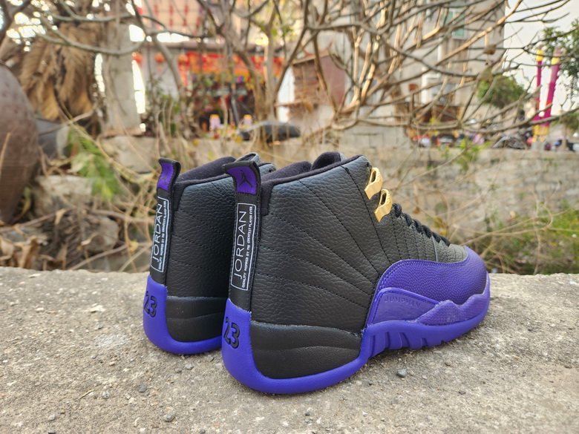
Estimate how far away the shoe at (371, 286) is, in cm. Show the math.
Opposite edges: (230, 275), (489, 276)
Physical span parallel to the image plane ≈ 24.9 cm
Span in the image = sqrt((489 - 230)^2 + (276 - 275)^2) = 259 px
Focal length ≈ 380 px
Distance = focal length * physical span / span in the image = 380 * 24.9 / 259 = 36.5 cm
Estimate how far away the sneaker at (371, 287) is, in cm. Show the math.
Opposite edges: (229, 281), (489, 279)
Physical span parallel to the image plane ≈ 25.0 cm
Span in the image = sqrt((489 - 229)^2 + (281 - 279)^2) = 260 px
Distance = focal length * physical span / span in the image = 380 * 25.0 / 260 = 36.5 cm
